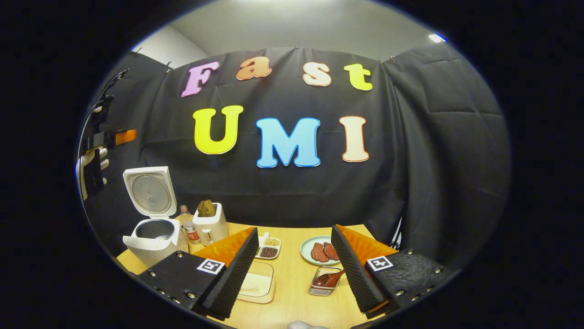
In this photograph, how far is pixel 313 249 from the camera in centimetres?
50.5

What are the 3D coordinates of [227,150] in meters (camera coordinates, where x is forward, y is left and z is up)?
(0.770, 0.368, 0.107)

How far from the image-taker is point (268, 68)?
0.746 m

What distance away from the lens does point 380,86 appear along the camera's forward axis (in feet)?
2.576

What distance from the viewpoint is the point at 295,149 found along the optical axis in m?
0.796

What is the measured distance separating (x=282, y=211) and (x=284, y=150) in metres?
0.392

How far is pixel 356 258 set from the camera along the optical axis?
0.075m

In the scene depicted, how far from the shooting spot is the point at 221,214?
57.1cm

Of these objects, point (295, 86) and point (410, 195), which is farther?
point (295, 86)

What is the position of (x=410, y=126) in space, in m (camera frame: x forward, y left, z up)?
(0.665, -0.729, 0.285)

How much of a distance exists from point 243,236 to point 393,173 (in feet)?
3.096

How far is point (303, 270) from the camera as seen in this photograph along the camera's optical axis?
39.9 centimetres

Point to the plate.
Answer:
[306,250]

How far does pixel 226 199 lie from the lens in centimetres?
79.7

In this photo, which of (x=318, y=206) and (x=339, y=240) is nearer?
(x=339, y=240)

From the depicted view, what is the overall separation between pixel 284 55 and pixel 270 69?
0.660 feet

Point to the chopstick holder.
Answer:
[322,289]

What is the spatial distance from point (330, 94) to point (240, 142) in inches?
24.64

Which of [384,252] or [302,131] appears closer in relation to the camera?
[384,252]
